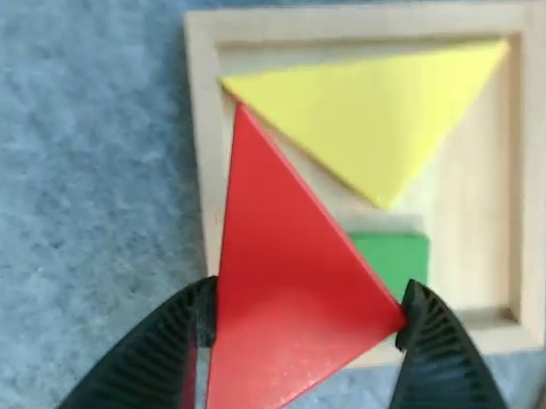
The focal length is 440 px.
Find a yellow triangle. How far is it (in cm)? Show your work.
Pixel: (372, 117)
Opposite edges: (363, 59), (384, 207)
Apparent size = sqrt((384 - 363)^2 + (207 - 59)^2) = 149 px
Real size ≈ 4.9 cm
Depth = focal length * real size / apparent size = 440 * 4.9 / 149 = 14.5 cm
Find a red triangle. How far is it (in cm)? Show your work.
Pixel: (303, 305)
Opposite edges: (219, 273), (385, 288)
Apparent size = sqrt((385 - 219)^2 + (288 - 273)^2) = 167 px
Real size ≈ 4.1 cm
Depth = focal length * real size / apparent size = 440 * 4.1 / 167 = 10.8 cm
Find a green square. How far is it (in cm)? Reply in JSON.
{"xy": [397, 256], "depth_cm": 15.1}
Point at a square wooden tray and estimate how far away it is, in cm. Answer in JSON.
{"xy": [478, 201], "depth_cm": 16.1}
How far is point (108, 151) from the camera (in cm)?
14.8
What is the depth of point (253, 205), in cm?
10.3
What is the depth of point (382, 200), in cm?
14.9
